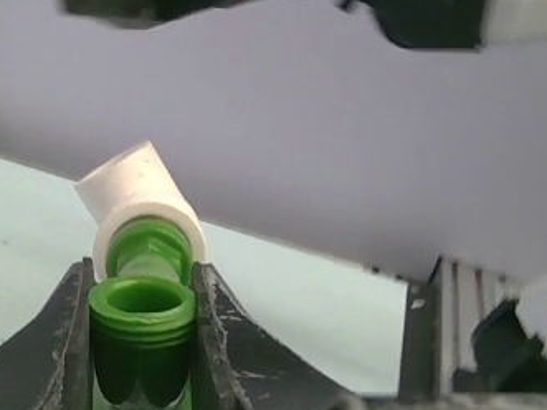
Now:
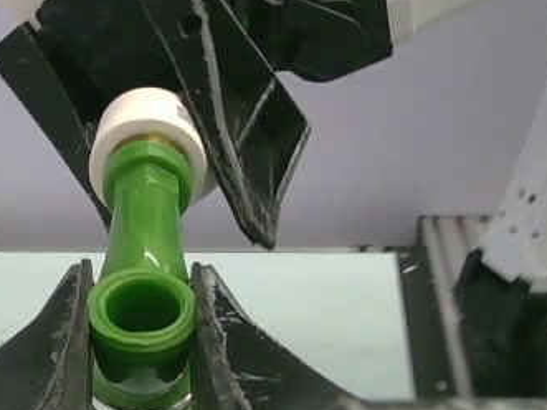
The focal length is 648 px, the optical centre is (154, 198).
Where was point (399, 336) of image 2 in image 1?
[392, 365]
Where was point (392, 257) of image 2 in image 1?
[404, 287]
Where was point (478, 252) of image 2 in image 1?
[512, 301]
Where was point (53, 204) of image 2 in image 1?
[83, 132]
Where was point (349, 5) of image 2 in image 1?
moved
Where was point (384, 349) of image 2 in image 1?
[375, 373]
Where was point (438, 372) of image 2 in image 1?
out of view
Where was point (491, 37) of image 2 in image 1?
out of view
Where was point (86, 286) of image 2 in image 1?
on the gripper
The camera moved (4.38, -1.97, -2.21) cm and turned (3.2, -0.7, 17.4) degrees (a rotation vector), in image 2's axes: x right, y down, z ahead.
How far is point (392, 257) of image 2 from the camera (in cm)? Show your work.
Same point in image 1: (404, 287)
Lens distortion: small
Corrected for the turn = (404, 287) rotated by (-3.2, 0.7, -17.4) degrees = (435, 243)
Shift in x = 435 - 392 = 43 px
Pixels from centre = 435 - 154 = 281 px
Depth = (focal length * move right - pixels from centre * move ahead) / shift = (648 * 4.38 - 281 * (-2.21)) / 43 = (2838.24 - (-621.01)) / 43 = 3459.25 / 43 = 80.4 cm
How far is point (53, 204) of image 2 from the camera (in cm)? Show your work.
Same point in image 1: (83, 132)
Lens distortion: small
Corrected for the turn = (83, 132) rotated by (-3.2, 0.7, -17.4) degrees = (80, 191)
Shift in x = 80 - 53 = 27 px
Pixels from centre = 80 - 154 = -74 px
Depth = (focal length * move right - pixels from centre * move ahead) / shift = (648 * 4.38 - (-74) * (-2.21)) / 27 = (2838.24 - 163.54) / 27 = 2674.7 / 27 = 99.1 cm
